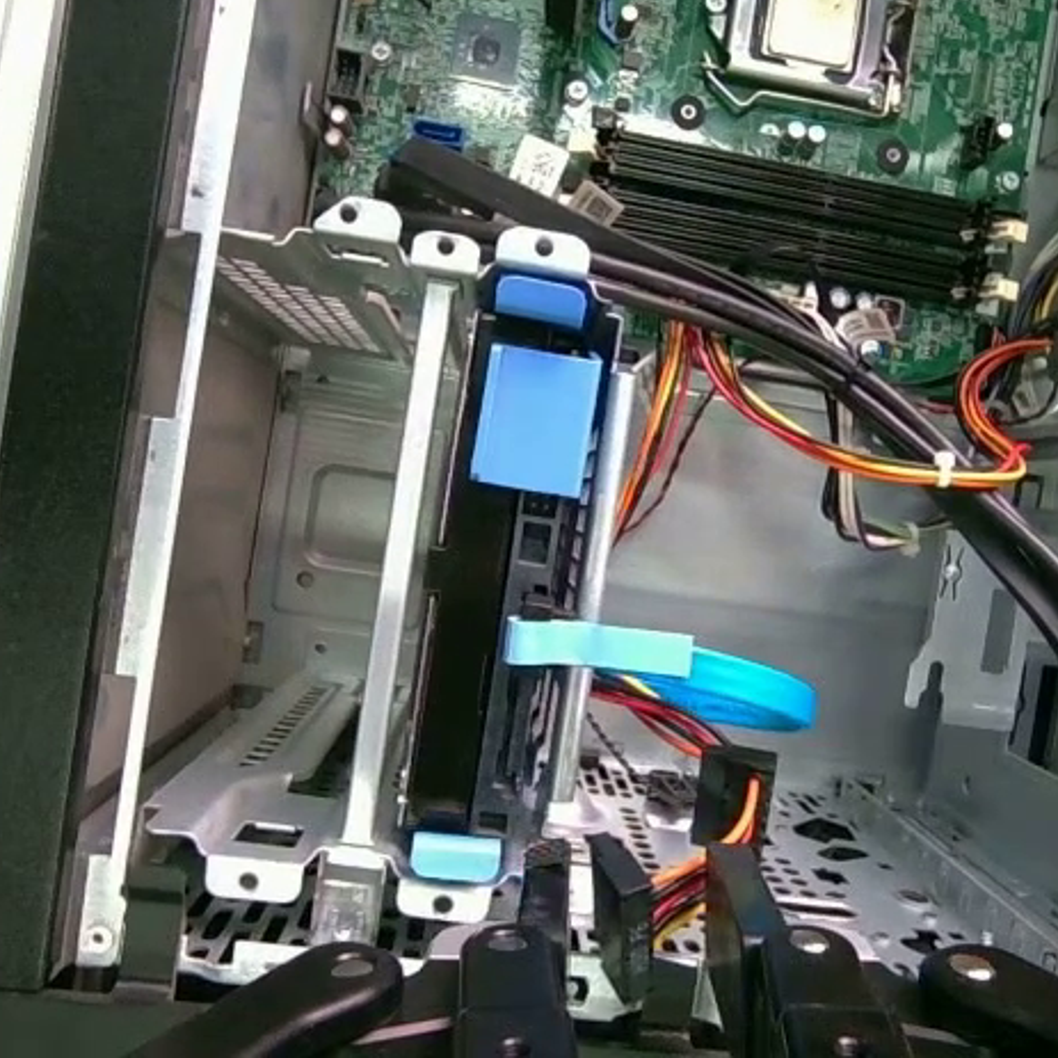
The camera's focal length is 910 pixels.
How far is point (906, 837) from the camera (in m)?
0.28
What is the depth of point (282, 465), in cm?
31.4
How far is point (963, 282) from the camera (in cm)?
31.7
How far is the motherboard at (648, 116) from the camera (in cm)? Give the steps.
Actual size: about 24.3 cm
Opposite edges: (336, 63), (1023, 180)
Apparent size = sqrt((1023 - 336)^2 + (180 - 63)^2) = 697 px
Depth = focal length * actual size / apparent size = 910 * 24.3 / 697 = 31.7 cm
